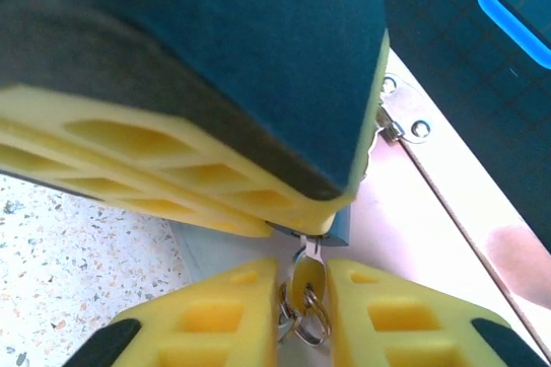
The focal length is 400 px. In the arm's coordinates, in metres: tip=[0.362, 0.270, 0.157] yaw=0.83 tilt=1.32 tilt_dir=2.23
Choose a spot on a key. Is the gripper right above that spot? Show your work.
Key: pixel (305, 281)
Going straight down, the gripper lands at: (302, 277)
Error right in the image ≈ -0.003 m
Error up in the image ≈ -0.004 m
Image right, in the arm's axes = (cos(yaw), sin(yaw)) = (cos(0.83), sin(0.83)) = (0.675, 0.738)
Image up, in the arm's axes = (-sin(yaw), cos(yaw)) = (-0.738, 0.675)
Move = error right * image right + error up * image up = -0.003 * (0.675, 0.738) + (-0.004) * (-0.738, 0.675) = (0.001, -0.005) m
Goal = tip + move = (0.362, 0.270) + (0.001, -0.005) = (0.363, 0.265) m
Length of the move = sqrt(0.001^2 + (-0.005)^2) = 0.005 m
Lined up (within 0.02 m)? 0.005 < 0.02, so yes
